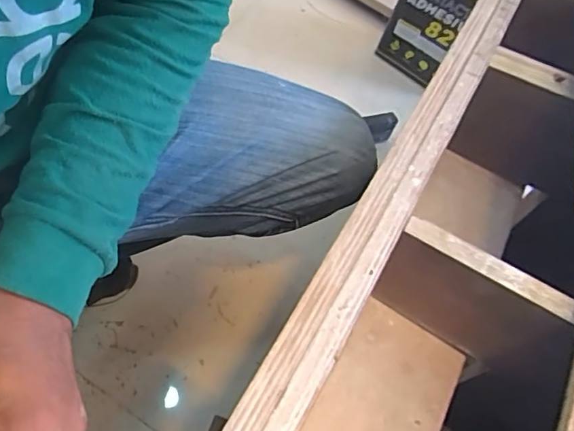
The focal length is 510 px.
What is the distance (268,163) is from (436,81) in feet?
0.604

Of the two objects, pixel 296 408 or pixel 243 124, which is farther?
pixel 243 124

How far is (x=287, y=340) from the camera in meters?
0.335

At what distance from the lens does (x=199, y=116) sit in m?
0.436

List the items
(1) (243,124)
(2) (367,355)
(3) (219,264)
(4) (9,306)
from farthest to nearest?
(3) (219,264), (2) (367,355), (1) (243,124), (4) (9,306)

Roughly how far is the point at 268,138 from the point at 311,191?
0.232ft

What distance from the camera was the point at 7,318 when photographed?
24.6cm

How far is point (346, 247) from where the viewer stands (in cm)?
38.2

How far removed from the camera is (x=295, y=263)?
733 millimetres

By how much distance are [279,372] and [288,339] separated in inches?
0.88

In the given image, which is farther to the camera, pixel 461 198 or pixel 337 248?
pixel 461 198

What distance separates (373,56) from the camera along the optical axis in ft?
3.352

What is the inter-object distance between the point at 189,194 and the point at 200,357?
279mm

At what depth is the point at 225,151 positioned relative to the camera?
0.446 m

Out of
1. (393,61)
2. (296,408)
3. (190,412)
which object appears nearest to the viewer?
(296,408)

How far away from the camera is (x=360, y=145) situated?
513mm

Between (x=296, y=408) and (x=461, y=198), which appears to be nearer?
(x=296, y=408)

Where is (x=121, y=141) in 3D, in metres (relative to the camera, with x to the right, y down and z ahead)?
(-0.105, -0.047, 0.305)

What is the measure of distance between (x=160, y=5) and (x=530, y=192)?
0.503 metres

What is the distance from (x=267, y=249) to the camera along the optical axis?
737 mm

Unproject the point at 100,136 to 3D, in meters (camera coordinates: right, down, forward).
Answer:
(-0.115, -0.049, 0.295)

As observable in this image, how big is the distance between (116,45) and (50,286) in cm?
15.3

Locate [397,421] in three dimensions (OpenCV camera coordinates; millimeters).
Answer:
(89, 177, 477)
